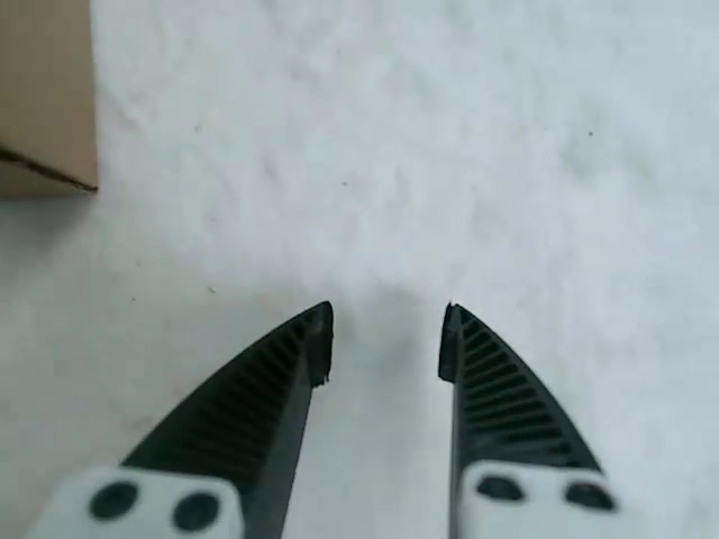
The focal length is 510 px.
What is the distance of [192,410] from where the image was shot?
3.81 inches

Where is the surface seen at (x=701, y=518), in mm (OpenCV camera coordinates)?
(110, 81, 159)

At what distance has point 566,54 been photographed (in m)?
0.167

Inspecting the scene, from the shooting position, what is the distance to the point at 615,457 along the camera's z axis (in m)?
0.160

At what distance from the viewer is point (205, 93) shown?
0.538 feet

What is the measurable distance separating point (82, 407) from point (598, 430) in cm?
15.9

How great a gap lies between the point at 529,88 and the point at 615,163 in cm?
3.7

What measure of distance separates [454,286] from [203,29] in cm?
11.6

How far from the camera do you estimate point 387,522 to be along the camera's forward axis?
0.515 ft

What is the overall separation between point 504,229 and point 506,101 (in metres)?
0.042

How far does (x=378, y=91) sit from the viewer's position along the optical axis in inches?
6.55

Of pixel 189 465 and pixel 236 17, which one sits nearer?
pixel 189 465

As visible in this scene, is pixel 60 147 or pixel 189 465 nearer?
pixel 189 465

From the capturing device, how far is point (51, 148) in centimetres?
12.7

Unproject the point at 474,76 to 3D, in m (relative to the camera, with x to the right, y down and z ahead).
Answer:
(0.040, -0.060, 0.167)

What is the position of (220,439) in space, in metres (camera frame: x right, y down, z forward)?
(-0.023, 0.032, 0.091)

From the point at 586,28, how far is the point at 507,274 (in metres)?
0.085

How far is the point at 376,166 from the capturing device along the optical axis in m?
0.165

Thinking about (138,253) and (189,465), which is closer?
(189,465)

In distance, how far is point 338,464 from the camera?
157mm

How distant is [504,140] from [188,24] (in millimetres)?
109
